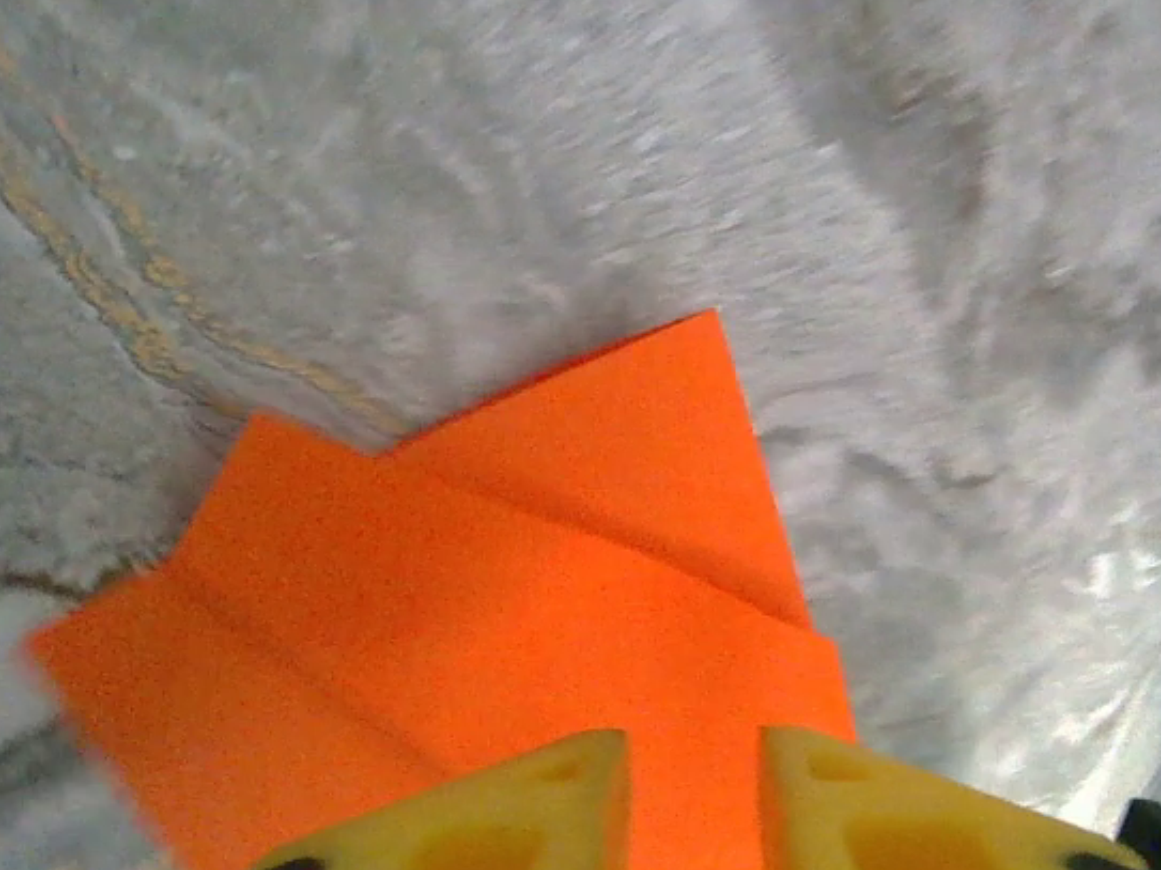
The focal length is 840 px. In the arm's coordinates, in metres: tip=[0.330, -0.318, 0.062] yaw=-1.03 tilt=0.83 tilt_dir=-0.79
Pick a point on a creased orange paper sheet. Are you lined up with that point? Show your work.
Creased orange paper sheet: at (364, 629)
Going straight down, the gripper lands at: (490, 658)
Error right in the image ≈ -0.016 m
Error up in the image ≈ 0.010 m
Image right, in the arm's axes = (cos(yaw), sin(yaw)) = (cos(-1.03), sin(-1.03)) = (0.515, -0.857)
Image up, in the arm's axes = (-sin(yaw), cos(yaw)) = (0.857, 0.515)
Move = error right × image right + error up × image up = -0.016 × (0.515, -0.857) + 0.010 × (0.857, 0.515) = (0.000, 0.019) m
New position = tip + move = (0.330, -0.318) + (0.000, 0.019) = (0.330, -0.299) m
Distance to move = √(0.000² + 0.019²) = 0.019 m
Lined up (within 0.02 m)? 0.019 < 0.02, so yes
